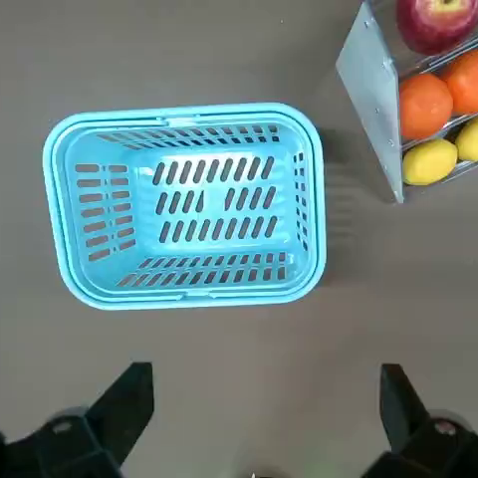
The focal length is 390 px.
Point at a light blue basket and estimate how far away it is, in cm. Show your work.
Pixel: (183, 112)
Edges: (50, 215), (325, 200)
Apparent size = √((325 - 50)² + (215 - 200)²) = 275 px
Actual size ≈ 32.1 cm
Distance = focal length × actual size / apparent size = 390 × 32.1 / 275 = 45.5 cm
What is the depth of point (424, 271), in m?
0.642
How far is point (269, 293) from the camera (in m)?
0.464
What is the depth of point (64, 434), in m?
0.094
